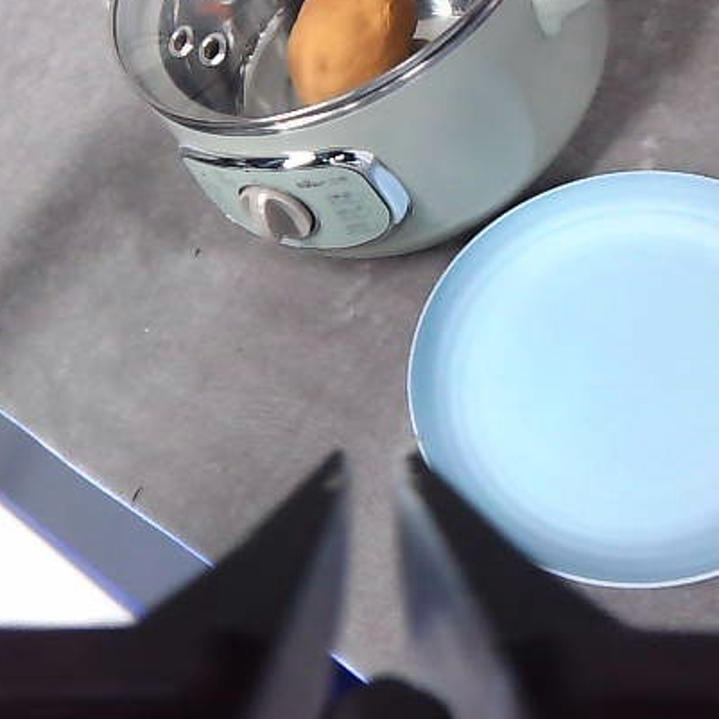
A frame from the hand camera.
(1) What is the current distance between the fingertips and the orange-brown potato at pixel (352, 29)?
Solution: 13.0in
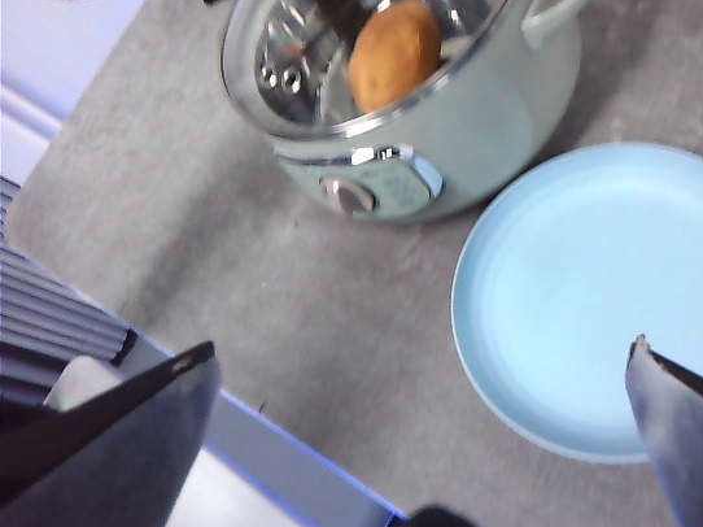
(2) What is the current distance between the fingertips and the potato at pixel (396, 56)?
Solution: 12.6in
